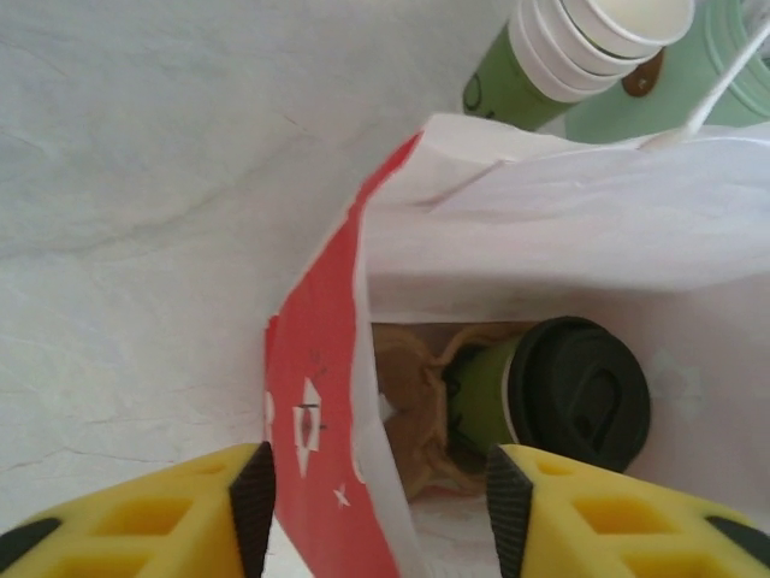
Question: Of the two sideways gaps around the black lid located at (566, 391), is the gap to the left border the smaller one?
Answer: no

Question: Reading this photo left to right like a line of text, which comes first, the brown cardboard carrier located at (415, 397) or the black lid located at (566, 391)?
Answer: the brown cardboard carrier

